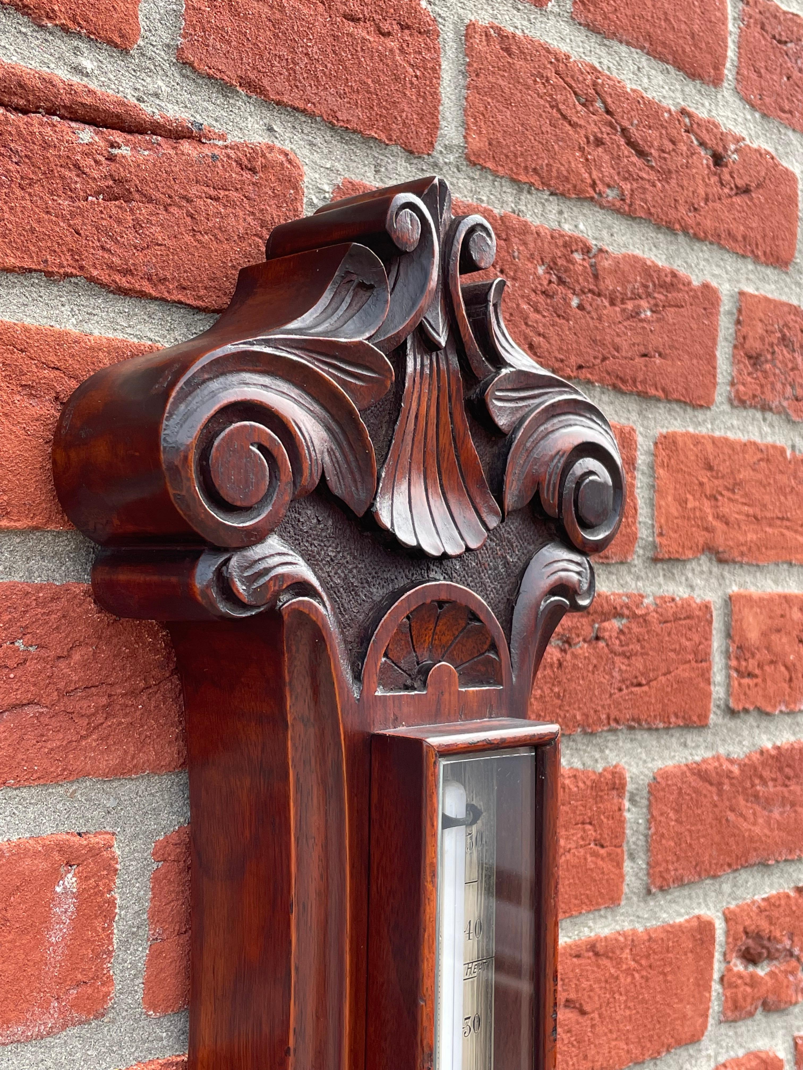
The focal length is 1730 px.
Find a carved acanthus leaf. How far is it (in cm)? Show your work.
Pixel: (548, 433)
Opposite edges: (469, 286), (606, 545)
Span in pixels = √((606 − 469)² + (545 − 286)²) = 293 px
True span ≈ 9.7 cm
Depth = focal length × true span / span in pixels = 1730 × 9.7 / 293 = 57.3 cm
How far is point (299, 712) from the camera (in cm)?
51.1
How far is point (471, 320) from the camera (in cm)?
56.4
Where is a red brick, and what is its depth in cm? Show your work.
Pixel: (602, 314)
Opposite edges: (345, 179), (714, 381)
Span in pixels = √((714 − 345)² + (381 − 179)²) = 421 px
True span ≈ 16.7 cm
Depth = focal length × true span / span in pixels = 1730 × 16.7 / 421 = 68.6 cm
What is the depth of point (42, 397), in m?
0.522
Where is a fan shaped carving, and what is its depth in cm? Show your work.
Pixel: (439, 646)
Opposite edges: (382, 655), (495, 642)
Span in pixels = √((495 − 382)² + (655 − 642)²) = 114 px
True span ≈ 3.6 cm
Depth = focal length × true span / span in pixels = 1730 × 3.6 / 114 = 54.6 cm
